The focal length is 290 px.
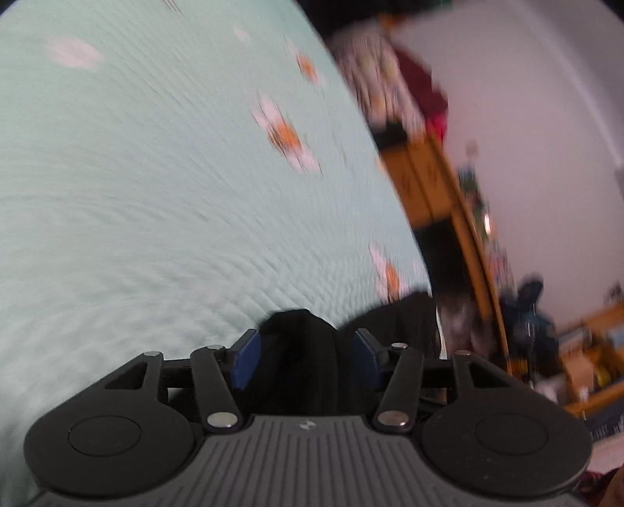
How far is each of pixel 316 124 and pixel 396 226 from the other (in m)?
0.335

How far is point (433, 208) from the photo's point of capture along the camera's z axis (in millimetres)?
1341

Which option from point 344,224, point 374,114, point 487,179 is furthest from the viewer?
point 487,179

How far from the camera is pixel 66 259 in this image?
4.65 inches

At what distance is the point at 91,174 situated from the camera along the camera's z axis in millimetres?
142

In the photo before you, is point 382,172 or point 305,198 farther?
point 382,172

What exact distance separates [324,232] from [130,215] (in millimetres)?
253

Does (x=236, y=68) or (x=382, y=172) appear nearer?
(x=236, y=68)

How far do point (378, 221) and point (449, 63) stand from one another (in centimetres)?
194.2

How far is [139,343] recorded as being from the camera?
0.143 meters

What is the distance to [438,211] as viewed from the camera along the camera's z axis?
133.0 centimetres

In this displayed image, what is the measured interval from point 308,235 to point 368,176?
0.386 m

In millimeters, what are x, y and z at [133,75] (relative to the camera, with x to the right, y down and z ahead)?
(-152, -167, 183)

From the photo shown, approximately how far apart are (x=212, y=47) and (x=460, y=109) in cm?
195.4

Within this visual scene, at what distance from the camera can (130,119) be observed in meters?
0.175

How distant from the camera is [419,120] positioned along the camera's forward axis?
126.7 cm

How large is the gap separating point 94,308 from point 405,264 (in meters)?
0.637

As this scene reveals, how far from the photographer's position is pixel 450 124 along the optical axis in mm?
1676

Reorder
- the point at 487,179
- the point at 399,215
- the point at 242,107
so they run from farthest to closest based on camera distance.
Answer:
1. the point at 487,179
2. the point at 399,215
3. the point at 242,107

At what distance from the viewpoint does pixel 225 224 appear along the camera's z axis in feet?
0.762

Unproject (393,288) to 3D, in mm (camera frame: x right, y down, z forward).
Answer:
(165, 45, 533)

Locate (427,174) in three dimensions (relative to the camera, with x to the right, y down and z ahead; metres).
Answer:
(0.612, -0.455, 1.330)

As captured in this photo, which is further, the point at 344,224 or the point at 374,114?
the point at 374,114
